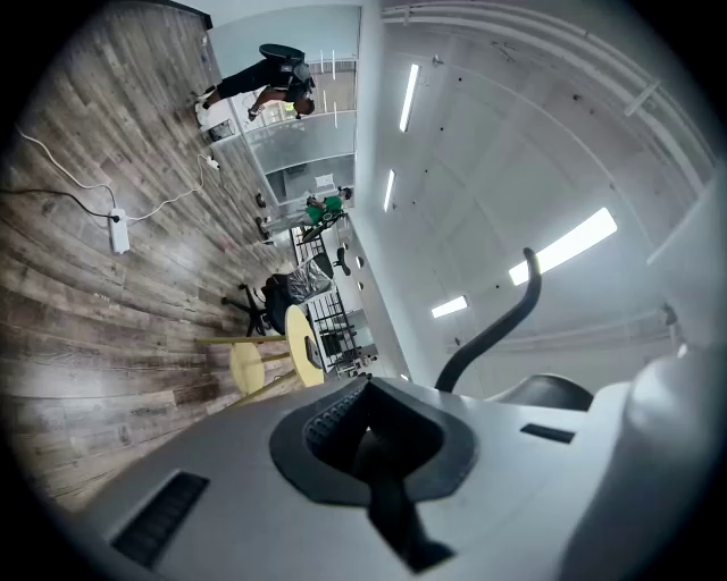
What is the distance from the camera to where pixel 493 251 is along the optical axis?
8.440ft

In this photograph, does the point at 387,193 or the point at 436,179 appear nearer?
the point at 436,179

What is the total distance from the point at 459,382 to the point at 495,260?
3.430 meters

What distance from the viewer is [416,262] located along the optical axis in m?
5.196

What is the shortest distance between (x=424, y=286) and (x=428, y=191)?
8.672 ft

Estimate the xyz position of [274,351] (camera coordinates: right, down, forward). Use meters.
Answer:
(-1.120, 0.711, 1.901)

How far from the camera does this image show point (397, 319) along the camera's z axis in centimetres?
469.6

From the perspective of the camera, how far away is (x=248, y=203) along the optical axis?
7.534ft

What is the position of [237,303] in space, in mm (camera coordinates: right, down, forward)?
(-1178, 95, 1371)

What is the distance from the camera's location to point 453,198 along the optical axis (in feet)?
10.031

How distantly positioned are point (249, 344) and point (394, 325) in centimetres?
395.2

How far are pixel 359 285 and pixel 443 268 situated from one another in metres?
3.242

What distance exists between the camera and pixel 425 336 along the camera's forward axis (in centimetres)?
457.5

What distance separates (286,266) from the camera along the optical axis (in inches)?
148.70

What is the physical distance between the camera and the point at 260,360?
1.151m

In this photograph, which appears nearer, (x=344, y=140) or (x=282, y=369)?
(x=282, y=369)

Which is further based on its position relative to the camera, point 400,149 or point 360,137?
point 400,149

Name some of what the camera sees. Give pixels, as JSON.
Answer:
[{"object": "spout", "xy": [500, 329]}]
